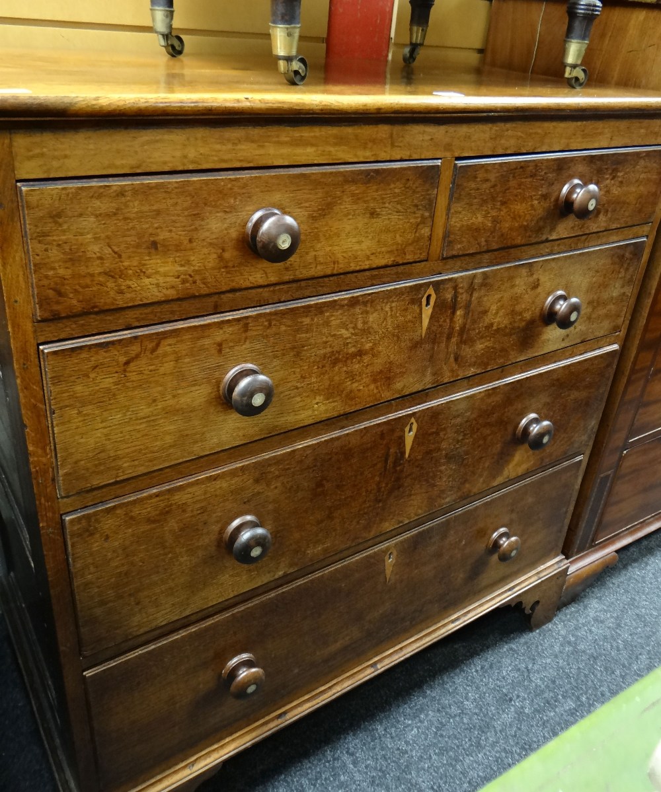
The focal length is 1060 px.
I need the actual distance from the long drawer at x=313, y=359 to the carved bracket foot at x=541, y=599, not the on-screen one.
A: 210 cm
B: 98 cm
B
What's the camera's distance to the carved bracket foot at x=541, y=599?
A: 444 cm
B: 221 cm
B
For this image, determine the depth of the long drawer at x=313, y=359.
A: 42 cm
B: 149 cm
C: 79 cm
B
